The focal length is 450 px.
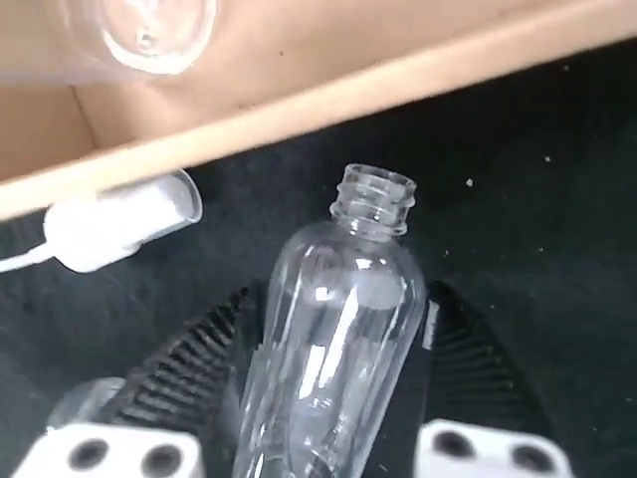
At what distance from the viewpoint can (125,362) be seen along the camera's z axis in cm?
16.9

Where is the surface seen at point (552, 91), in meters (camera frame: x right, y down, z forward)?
(0.056, -0.033, 0.107)

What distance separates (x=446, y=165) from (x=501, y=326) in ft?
0.167

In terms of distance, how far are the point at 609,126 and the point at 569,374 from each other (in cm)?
7.2

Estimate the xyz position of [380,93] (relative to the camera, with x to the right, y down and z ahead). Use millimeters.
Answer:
(11, -22, 70)

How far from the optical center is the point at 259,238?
0.138 meters

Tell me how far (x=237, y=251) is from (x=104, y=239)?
1.53 inches

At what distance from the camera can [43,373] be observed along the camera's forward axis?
18.2 cm

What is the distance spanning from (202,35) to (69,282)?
0.327 ft

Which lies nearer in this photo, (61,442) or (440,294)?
(61,442)

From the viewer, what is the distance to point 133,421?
82mm

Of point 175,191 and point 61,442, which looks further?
point 175,191

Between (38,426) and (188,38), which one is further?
(38,426)

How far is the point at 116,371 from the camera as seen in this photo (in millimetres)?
172

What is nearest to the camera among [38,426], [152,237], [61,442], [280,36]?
[61,442]

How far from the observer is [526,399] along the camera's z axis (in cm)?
8.7

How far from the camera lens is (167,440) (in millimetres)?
78

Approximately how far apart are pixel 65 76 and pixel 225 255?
0.227 feet

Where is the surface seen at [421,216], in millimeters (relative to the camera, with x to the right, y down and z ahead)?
(30, -5, 125)

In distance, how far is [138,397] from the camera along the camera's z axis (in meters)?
0.088

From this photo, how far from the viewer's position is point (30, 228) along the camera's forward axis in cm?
15.7

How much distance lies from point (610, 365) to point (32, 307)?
0.195 metres

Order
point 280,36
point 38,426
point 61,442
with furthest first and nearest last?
point 38,426, point 280,36, point 61,442
